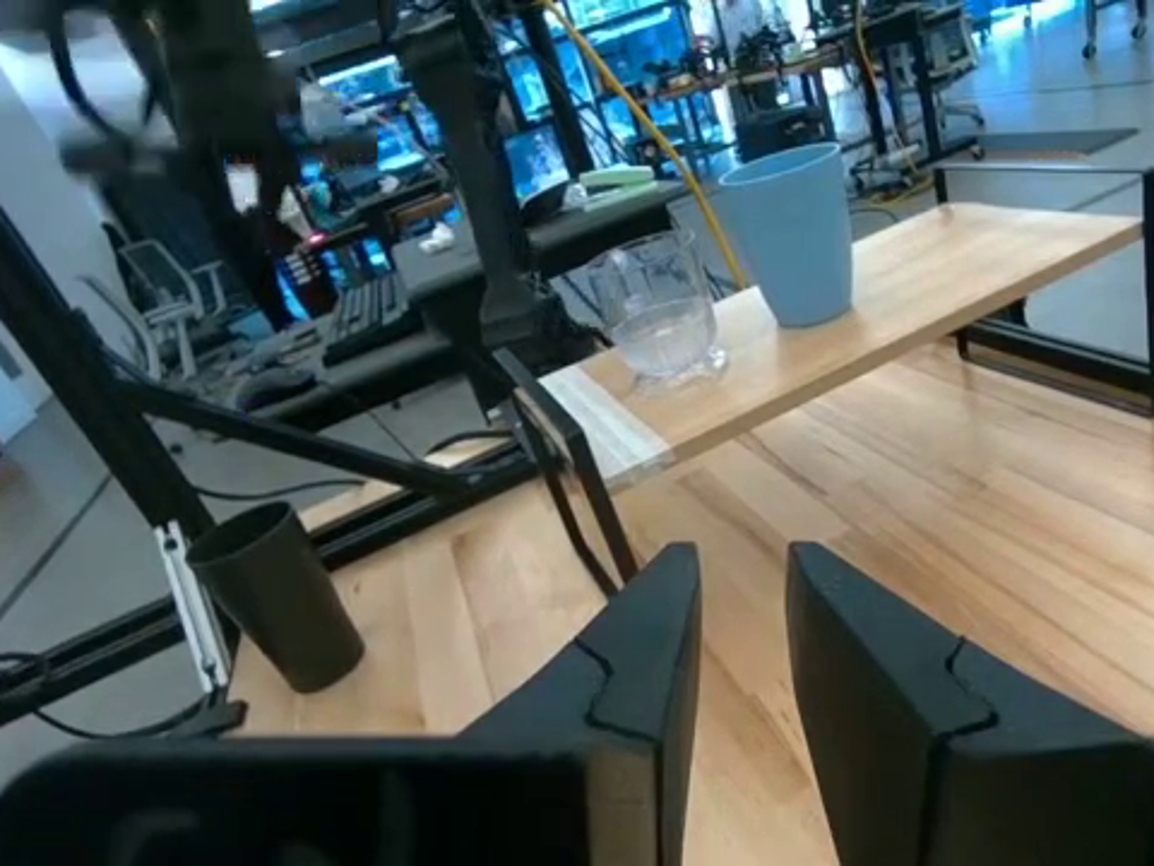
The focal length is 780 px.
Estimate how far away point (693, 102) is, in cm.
401.8
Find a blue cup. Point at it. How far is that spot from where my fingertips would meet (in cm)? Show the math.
Where the fingertips would meet: pixel (755, 569), depth ≈ 10.9 cm
Blue cup: pixel (777, 205), depth ≈ 47.9 cm
Forward = object depth − fingertip depth = 47.9 − 10.9 = 37.0 cm
Right of the fingertips ≈ 5.0 cm
Down from the fingertips ≈ -16.1 cm
Straight-line distance = √(forward² + right² + down²) = √(37.0² + 5.0² + (-16.1)²) = 40.7 cm
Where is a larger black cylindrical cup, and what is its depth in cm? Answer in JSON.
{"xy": [256, 564], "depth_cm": 52.8}
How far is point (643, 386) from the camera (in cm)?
51.2
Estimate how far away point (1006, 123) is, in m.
4.054
